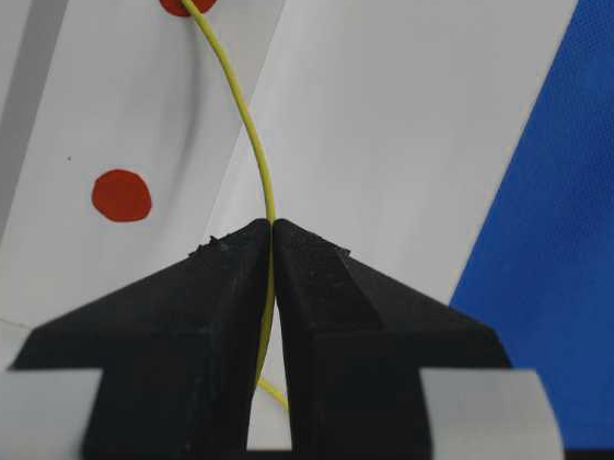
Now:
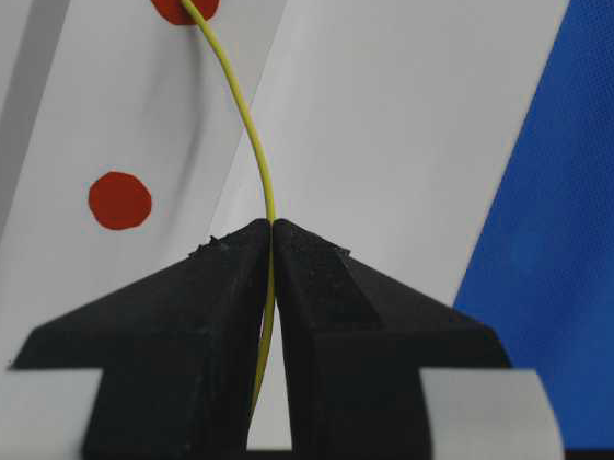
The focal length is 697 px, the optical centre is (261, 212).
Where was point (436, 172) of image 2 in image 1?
out of view
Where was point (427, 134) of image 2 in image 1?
out of view
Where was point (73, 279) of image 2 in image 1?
[136, 70]
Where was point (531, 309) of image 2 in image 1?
[599, 139]
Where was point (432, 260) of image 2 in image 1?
[501, 80]
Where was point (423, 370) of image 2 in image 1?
on the gripper
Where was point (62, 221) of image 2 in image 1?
[126, 5]
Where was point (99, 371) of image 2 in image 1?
on the gripper
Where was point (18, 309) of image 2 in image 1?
[78, 100]
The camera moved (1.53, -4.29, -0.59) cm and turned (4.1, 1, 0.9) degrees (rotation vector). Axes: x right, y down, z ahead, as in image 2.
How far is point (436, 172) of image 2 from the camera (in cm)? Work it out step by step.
Same point in image 1: out of view, so can't triangulate
Depth by eye ≈ 22.6 cm
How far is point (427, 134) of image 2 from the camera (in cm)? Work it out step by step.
Same point in image 1: out of view, so can't triangulate
Depth by eye ≈ 22.3 cm
